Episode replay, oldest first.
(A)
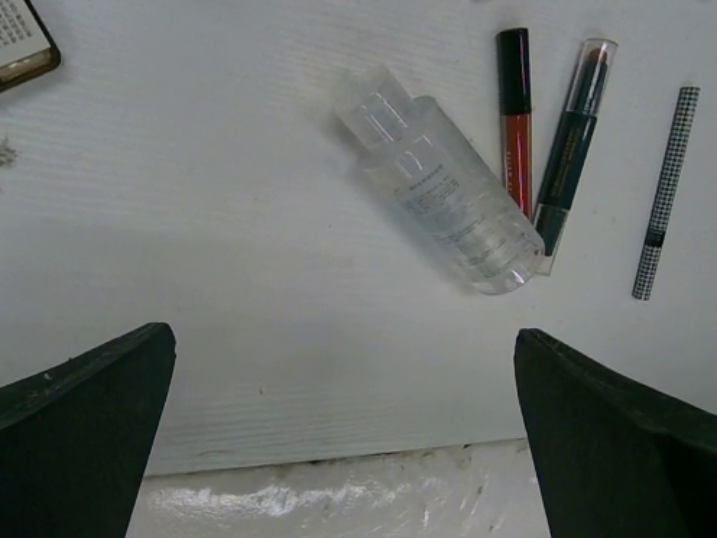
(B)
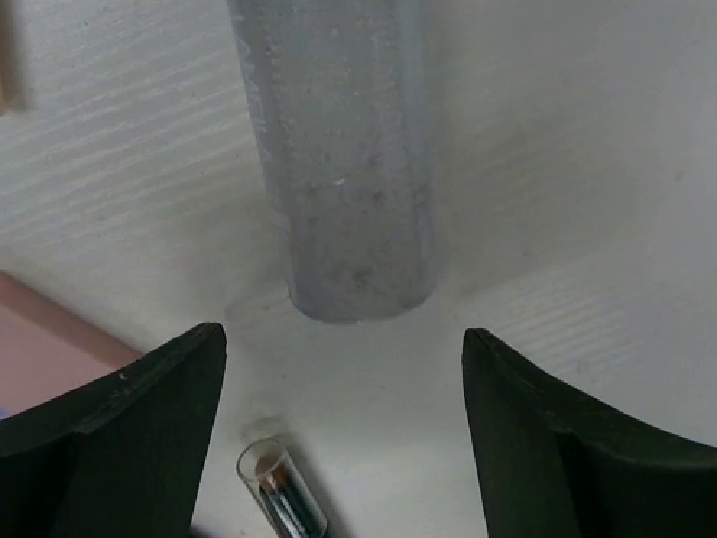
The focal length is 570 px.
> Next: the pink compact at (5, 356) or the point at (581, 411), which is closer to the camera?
The closer one is the point at (581, 411).
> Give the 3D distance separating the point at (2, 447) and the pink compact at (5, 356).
It comes to 0.089 metres.
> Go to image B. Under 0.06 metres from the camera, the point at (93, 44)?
Nope
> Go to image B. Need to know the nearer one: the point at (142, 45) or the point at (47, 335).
Pretty sure it's the point at (142, 45).
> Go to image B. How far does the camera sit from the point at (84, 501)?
The depth is 0.077 metres.
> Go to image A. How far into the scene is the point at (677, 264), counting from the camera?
Depth: 0.365 metres.
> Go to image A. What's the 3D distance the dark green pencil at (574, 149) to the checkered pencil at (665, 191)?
~0.090 metres
